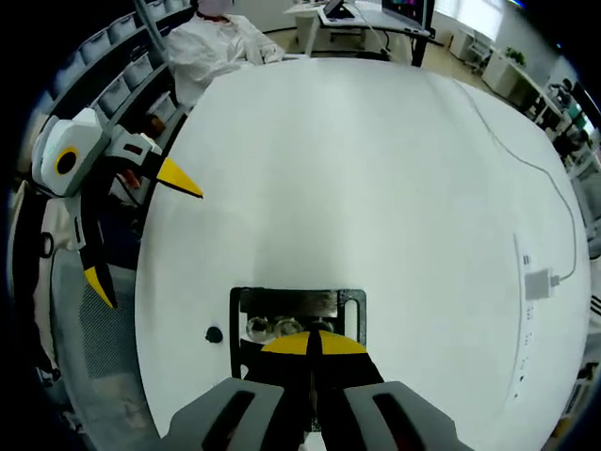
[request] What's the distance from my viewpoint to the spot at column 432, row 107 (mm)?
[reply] 261 mm
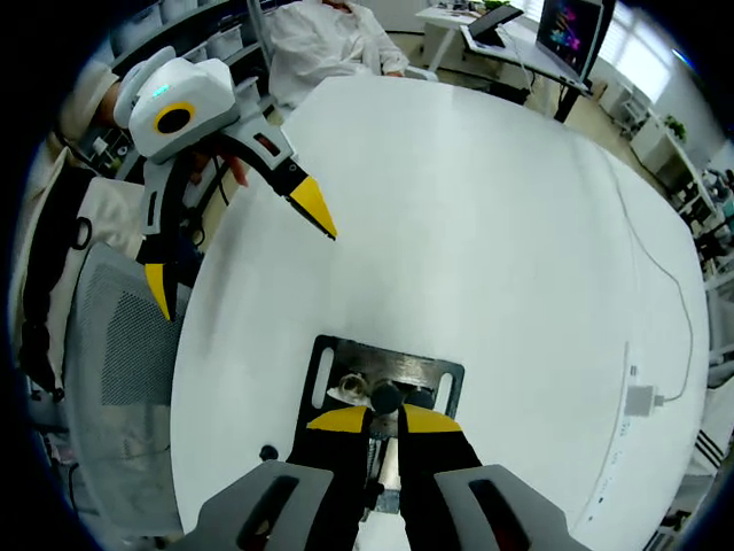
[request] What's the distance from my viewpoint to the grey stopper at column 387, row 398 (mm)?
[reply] 120 mm
